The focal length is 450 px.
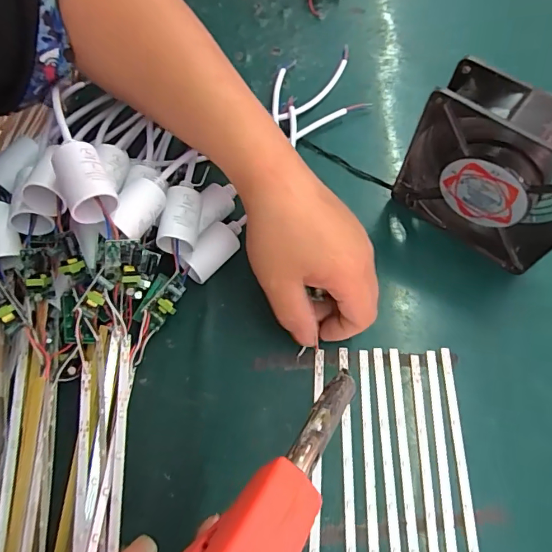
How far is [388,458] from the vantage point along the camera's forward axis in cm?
29.8

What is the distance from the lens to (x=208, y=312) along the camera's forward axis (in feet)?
1.109

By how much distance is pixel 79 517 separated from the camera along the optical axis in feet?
0.872

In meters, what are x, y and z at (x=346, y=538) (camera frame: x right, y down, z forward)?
(0.044, 0.164, 0.278)

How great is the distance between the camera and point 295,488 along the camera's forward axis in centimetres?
18.1

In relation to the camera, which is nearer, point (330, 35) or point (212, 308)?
point (212, 308)

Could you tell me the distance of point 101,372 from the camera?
0.981 feet

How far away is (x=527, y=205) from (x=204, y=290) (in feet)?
0.765

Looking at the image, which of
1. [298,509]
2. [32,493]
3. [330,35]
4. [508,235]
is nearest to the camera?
[298,509]

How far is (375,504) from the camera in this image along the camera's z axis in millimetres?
285

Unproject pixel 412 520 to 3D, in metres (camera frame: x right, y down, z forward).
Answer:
(0.087, 0.156, 0.284)

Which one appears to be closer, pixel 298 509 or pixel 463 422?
pixel 298 509

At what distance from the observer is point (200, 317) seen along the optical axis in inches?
13.26

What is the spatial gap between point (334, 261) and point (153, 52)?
0.179 metres

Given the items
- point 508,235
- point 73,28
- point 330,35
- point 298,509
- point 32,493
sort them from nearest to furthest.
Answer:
point 298,509 → point 32,493 → point 73,28 → point 508,235 → point 330,35

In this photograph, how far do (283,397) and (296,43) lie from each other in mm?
353

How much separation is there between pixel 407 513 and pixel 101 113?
1.249 feet

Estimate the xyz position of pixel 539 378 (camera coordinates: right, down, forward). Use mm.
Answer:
(187, 72, 316)

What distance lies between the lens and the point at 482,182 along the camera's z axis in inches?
11.79

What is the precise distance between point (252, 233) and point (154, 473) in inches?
6.74

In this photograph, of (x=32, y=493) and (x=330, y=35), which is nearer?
(x=32, y=493)

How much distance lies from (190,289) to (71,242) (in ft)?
0.307

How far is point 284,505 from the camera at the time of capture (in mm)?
173
